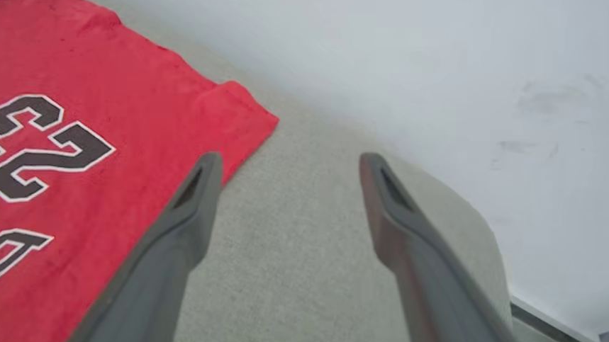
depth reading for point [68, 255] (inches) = 9.0
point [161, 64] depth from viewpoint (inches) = 14.7
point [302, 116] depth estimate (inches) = 17.1
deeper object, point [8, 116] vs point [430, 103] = point [430, 103]
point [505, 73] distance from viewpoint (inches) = 20.1
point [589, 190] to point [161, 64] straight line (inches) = 27.0
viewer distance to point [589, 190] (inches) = 23.4
